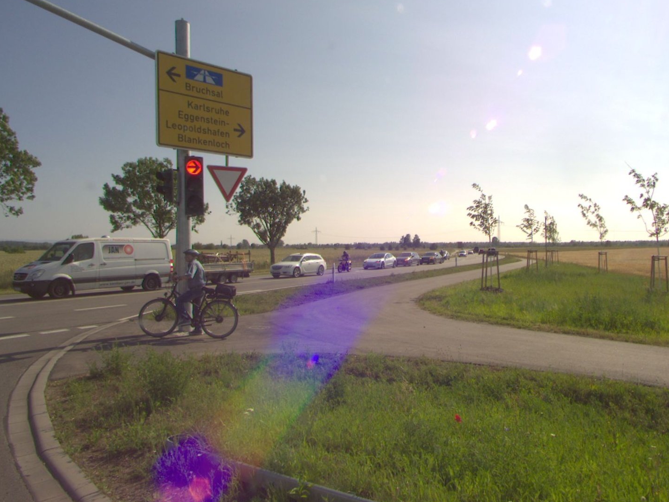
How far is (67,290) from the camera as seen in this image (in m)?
18.3

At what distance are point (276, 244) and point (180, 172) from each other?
1539 cm

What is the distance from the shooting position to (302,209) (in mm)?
53705

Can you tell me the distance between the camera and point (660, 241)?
66.5ft

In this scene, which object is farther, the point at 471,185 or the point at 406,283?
the point at 406,283

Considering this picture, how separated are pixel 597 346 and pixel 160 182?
1368 inches

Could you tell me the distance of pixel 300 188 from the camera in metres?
50.9

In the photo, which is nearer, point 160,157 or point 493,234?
point 493,234

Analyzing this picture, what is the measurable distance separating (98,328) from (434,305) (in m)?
9.77

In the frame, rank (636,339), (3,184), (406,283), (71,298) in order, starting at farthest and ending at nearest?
(3,184) → (406,283) → (71,298) → (636,339)

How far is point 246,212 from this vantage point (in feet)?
168

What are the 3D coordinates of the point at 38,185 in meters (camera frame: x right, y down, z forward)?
(-18.37, -3.91, 30.23)

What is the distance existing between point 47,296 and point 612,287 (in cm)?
2689

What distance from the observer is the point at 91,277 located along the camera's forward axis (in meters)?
19.0

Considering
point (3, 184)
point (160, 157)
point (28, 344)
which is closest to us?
point (28, 344)

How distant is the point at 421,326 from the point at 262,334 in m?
3.76

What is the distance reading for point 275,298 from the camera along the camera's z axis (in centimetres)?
1637

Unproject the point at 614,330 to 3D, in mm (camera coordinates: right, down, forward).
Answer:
(6538, 1770, 10163)

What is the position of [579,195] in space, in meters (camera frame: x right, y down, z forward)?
(19.89, -4.36, 35.65)

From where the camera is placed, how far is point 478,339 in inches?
366

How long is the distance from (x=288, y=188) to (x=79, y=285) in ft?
104

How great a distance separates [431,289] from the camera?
2123cm

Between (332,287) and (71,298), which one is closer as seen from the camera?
(71,298)
